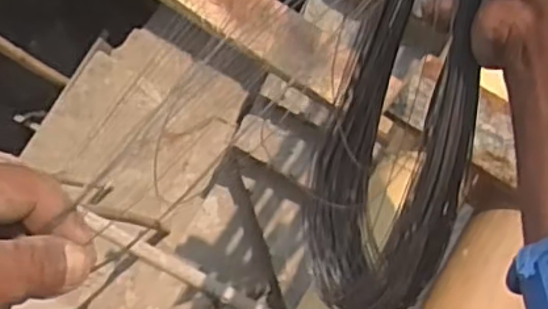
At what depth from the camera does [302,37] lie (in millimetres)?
653

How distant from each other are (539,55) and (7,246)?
0.258 meters

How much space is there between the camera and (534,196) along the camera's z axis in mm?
350

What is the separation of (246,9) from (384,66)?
225 mm

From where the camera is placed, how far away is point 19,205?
0.303 meters

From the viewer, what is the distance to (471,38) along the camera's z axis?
39.6 centimetres

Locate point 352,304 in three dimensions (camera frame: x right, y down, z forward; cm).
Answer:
(5.1, 9.7, 47.2)

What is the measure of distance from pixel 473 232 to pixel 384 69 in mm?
187

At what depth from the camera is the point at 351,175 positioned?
0.498m

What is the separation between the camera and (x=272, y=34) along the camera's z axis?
2.137 ft

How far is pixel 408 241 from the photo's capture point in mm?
442

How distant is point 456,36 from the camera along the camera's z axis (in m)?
0.405

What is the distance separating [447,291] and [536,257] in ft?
0.788

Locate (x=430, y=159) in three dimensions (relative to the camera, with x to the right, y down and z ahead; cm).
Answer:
(9.1, 0.3, 42.1)

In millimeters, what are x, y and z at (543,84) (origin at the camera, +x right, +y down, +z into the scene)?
(134, -35, 357)

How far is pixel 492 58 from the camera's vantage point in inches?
15.37
